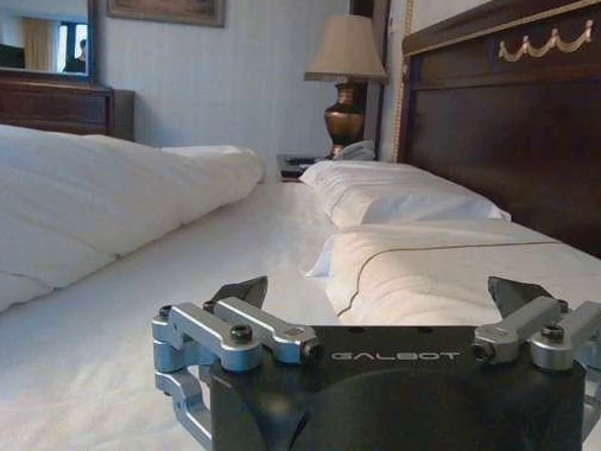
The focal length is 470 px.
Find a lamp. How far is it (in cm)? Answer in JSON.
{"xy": [347, 54], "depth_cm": 223.4}
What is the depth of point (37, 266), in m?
0.657
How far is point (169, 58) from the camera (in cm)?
338.4
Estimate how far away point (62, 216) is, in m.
0.693
